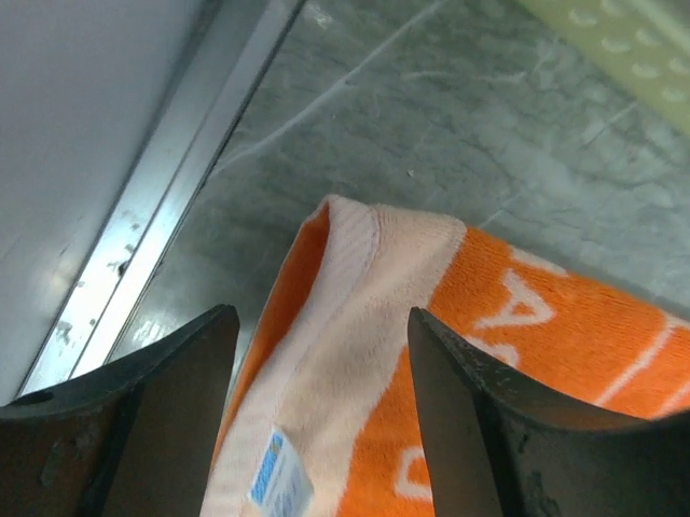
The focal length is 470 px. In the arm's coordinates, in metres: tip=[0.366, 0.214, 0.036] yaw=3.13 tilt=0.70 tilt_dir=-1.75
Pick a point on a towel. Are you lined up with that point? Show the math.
Towel: pixel (380, 259)
Spot straight below the gripper: (316, 304)
Gap right in the image ≈ 0.022 m
Gap up in the image ≈ 0.015 m
Image right, in the arm's axes = (cos(yaw), sin(yaw)) = (cos(3.13), sin(3.13)) = (-1.000, 0.012)
Image up, in the arm's axes = (-sin(yaw), cos(yaw)) = (-0.012, -1.000)
Move = gap right · image right + gap up · image up = 0.022 · (-1.000, 0.012) + 0.015 · (-0.012, -1.000) = (-0.022, -0.015) m
Target = tip + move = (0.366, 0.214) + (-0.022, -0.015) = (0.344, 0.199) m
Length of the move = √((-0.022)² + (-0.015)²) = 0.027 m
Lined up (within 0.02 m)? 0.027 ≥ 0.02, so no
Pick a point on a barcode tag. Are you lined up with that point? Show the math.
Barcode tag: pixel (281, 467)
Spot straight below the gripper: (316, 304)
Gap right in the image ≈ -0.013 m
Gap up in the image ≈ -0.066 m
Image right, in the arm's axes = (cos(yaw), sin(yaw)) = (cos(3.13), sin(3.13)) = (-1.000, 0.012)
Image up, in the arm's axes = (-sin(yaw), cos(yaw)) = (-0.012, -1.000)
Move = gap right · image right + gap up · image up = -0.013 · (-1.000, 0.012) + (-0.066) · (-0.012, -1.000) = (0.014, 0.066) m
Target = tip + move = (0.366, 0.214) + (0.014, 0.066) = (0.380, 0.280) m
Length of the move = √(0.014² + 0.066²) = 0.067 m
Lined up (within 0.02 m)? 0.067 ≥ 0.02, so no
